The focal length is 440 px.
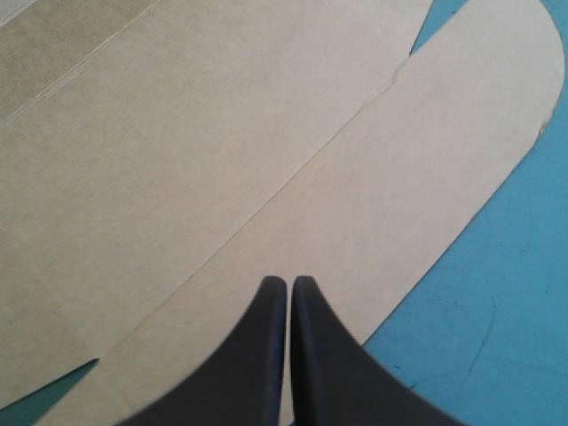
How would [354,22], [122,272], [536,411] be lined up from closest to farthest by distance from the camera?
1. [536,411]
2. [122,272]
3. [354,22]

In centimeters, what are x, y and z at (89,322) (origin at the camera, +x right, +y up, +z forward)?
(-11.0, -7.4, 25.2)

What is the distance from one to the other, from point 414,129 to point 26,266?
257mm

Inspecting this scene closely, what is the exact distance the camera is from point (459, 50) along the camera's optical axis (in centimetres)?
31.1

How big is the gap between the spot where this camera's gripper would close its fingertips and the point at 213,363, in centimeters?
4.7

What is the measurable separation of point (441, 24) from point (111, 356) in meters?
0.31

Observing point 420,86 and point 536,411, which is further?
point 420,86

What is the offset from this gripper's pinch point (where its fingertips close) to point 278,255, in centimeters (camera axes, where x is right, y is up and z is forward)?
(-0.4, -0.5, 13.7)

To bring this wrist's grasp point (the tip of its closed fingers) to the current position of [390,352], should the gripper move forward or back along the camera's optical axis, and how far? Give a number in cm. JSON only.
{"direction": "forward", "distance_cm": 11.2}

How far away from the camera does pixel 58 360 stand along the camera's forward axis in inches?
9.65

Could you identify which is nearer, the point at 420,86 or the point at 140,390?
the point at 140,390

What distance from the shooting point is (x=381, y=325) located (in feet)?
0.79

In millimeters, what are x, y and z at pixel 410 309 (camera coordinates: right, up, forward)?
(70, -64, 242)

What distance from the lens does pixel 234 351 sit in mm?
81

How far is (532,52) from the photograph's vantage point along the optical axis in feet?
1.00

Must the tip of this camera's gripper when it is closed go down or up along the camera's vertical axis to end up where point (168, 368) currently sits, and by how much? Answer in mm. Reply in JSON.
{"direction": "down", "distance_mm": 63}

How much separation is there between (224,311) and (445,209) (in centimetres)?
14.3

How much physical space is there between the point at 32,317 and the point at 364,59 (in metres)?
0.27

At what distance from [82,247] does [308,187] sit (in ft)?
0.47

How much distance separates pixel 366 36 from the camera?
0.32 meters

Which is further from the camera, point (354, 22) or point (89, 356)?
point (354, 22)

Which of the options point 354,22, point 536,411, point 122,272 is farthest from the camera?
point 354,22

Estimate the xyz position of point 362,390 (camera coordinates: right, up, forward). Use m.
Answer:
(0.012, -0.031, 0.069)

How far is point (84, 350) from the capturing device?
246 millimetres

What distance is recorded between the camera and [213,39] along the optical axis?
330 millimetres

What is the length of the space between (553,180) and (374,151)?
0.11 metres

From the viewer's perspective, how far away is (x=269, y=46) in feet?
1.06
